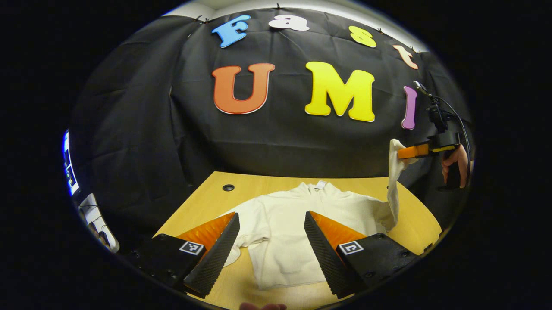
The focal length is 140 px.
Is pixel (350, 208) in front of pixel (202, 88), as seen from the camera? (Y/N) Y
Depth reading at pixel (275, 181) (cm)? Reply in plain English. Pixel (275, 181) is at a depth of 64.3 centimetres.
I want to know how far pixel (267, 195) is from pixel (275, 181). Answer in cm. Reply in plain English. Measured point to point, pixel (267, 195) and pixel (275, 181) are 14.7 centimetres apart.
